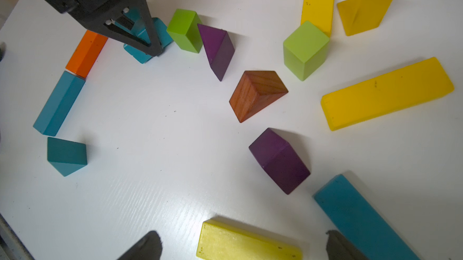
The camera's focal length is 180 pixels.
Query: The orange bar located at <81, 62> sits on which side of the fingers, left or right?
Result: left
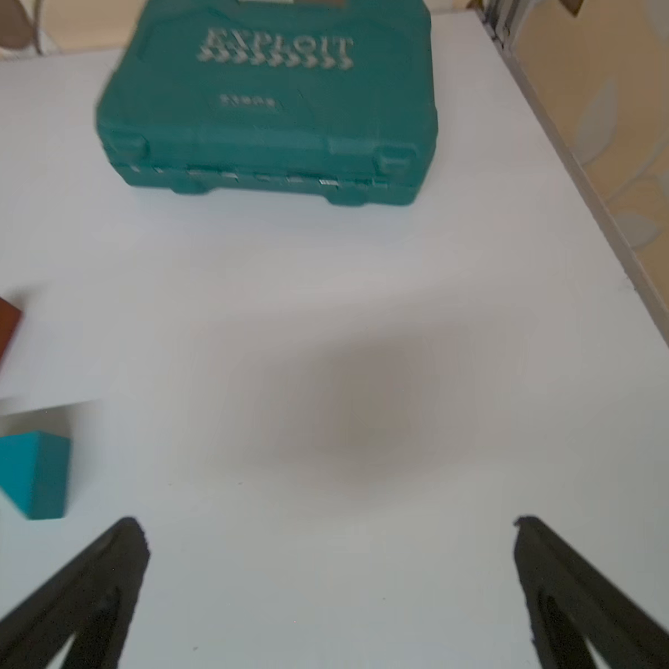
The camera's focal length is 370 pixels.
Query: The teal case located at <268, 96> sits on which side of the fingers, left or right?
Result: left
